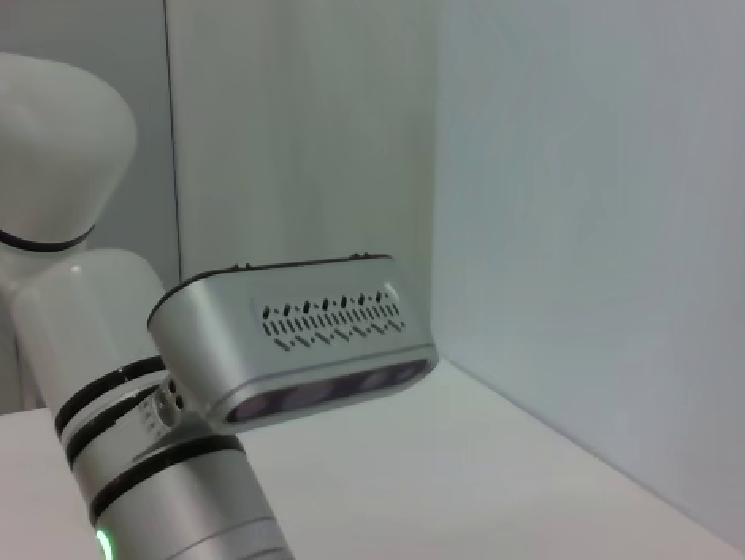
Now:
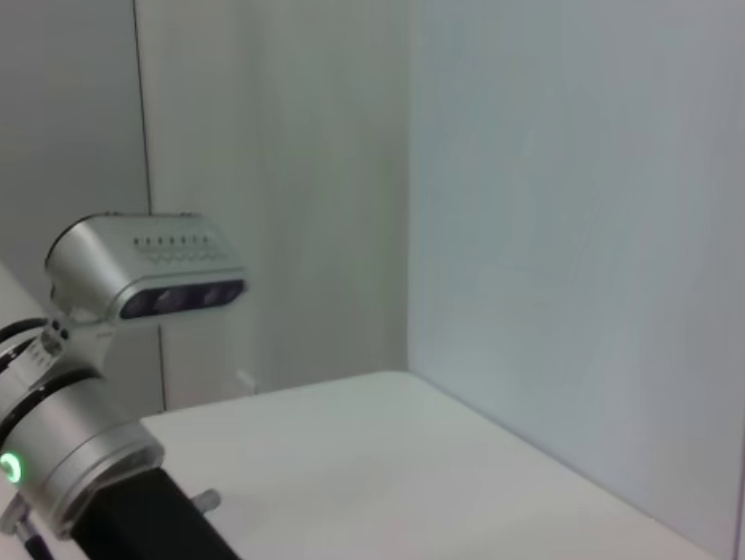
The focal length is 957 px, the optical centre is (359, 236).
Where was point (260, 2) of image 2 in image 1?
out of view
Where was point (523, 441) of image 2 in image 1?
[543, 425]
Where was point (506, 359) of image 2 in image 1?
[528, 342]
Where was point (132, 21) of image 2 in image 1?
out of view
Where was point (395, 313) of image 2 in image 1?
[417, 291]
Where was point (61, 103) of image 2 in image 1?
[88, 71]
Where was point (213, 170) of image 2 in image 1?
[238, 142]
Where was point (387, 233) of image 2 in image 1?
[411, 211]
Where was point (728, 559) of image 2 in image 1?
out of view
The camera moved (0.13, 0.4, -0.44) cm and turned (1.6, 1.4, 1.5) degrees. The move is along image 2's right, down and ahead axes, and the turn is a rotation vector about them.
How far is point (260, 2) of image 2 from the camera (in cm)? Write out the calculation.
Match in image 1: out of view, so can't triangulate
Depth ~ 144.5 cm
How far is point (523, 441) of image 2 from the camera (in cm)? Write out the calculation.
Match in image 1: (543, 425)
Lens distortion: small
Corrected for the turn = (543, 425) rotated by (-1.6, -1.4, -1.5) degrees = (525, 447)
Shift in y = 447 - 441 = 6 px, too small to triangulate
Depth ~ 75.6 cm
